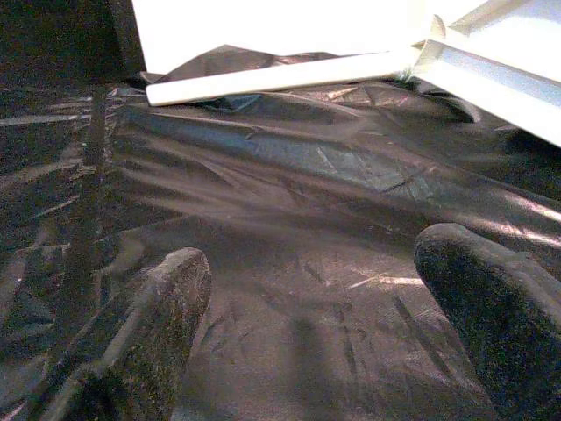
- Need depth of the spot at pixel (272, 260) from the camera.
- 23.9 centimetres
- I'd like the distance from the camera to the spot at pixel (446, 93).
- 48.6 centimetres
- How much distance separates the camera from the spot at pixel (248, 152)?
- 34.5 centimetres
